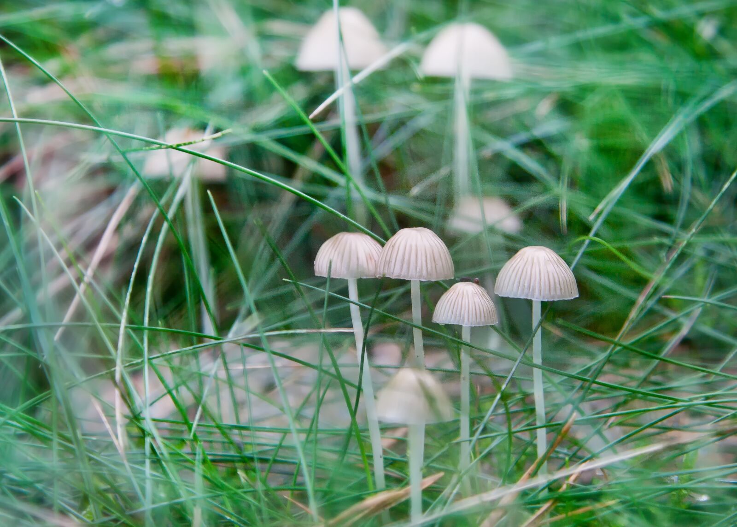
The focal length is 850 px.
Give me the range from the camera to the thin white stem at 367,387. Report lengths in cm.
16.5
Quick question, how long is the mushroom at 352,268 (cm)?
5.0
How long is the thin white stem at 367,387 physically (cm)?
4.1
Determine the physical width of the thin white stem at 367,387. Report lengths in cm.
0.2
How far away from the viewer does the mushroom at 352,268 sit (cm)?
16.1
